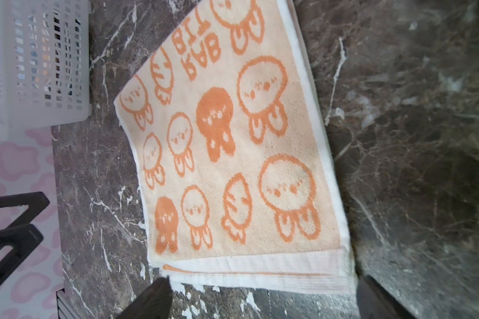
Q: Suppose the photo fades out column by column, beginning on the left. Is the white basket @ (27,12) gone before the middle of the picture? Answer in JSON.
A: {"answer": "yes"}
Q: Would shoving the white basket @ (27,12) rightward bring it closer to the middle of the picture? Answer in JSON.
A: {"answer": "yes"}
